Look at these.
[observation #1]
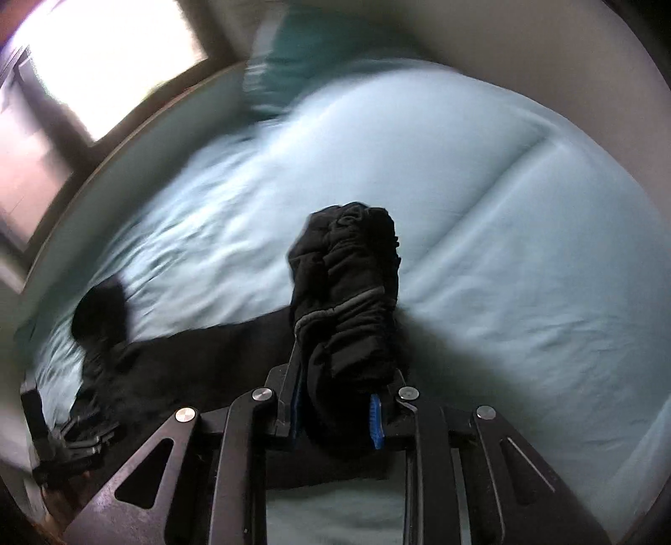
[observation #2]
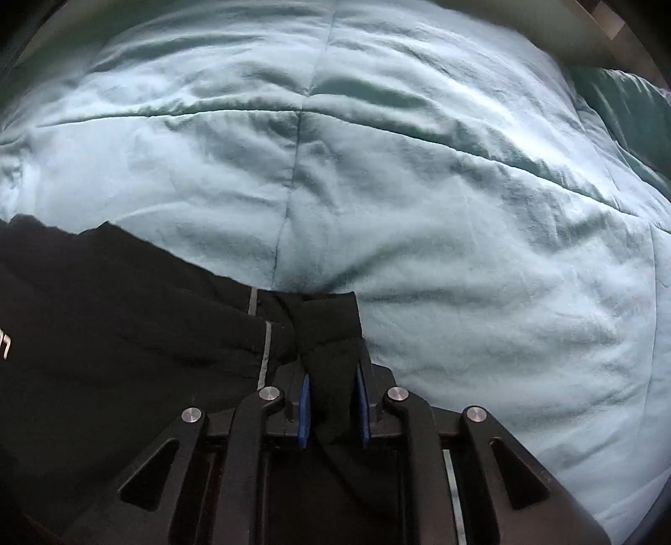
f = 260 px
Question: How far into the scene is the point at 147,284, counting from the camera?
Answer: Roughly 9.8cm.

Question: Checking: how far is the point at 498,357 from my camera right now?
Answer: Roughly 10.9cm.

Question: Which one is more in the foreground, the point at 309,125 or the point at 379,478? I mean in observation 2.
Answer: The point at 379,478.

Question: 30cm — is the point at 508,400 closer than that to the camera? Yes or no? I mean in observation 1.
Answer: Yes.

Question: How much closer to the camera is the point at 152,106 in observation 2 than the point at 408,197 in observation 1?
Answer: 11.5cm.

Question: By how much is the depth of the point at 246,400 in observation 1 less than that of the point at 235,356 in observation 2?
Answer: 3.3cm.

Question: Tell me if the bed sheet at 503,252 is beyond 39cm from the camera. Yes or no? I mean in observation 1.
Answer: No.

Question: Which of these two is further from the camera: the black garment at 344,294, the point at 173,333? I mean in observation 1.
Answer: The point at 173,333.

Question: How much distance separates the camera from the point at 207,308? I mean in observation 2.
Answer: Roughly 10.2cm.

